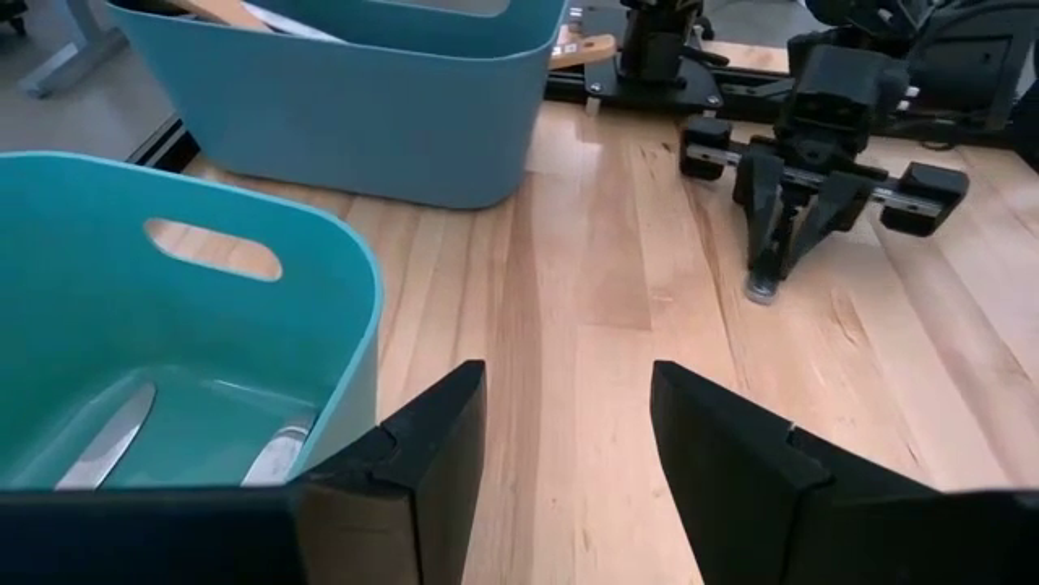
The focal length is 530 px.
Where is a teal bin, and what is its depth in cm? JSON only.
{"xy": [392, 114], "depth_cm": 31.0}
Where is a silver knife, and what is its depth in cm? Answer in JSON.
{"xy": [94, 463], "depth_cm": 23.1}
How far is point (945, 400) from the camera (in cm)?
29.5
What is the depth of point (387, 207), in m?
0.37
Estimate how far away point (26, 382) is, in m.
0.22
